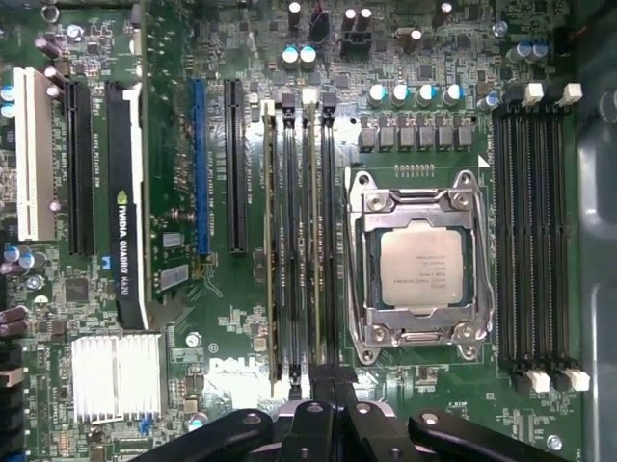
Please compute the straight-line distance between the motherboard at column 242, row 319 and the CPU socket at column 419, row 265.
9.8 centimeters
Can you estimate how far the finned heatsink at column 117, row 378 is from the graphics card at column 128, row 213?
10.5 centimeters
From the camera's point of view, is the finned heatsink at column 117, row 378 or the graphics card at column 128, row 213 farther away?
the finned heatsink
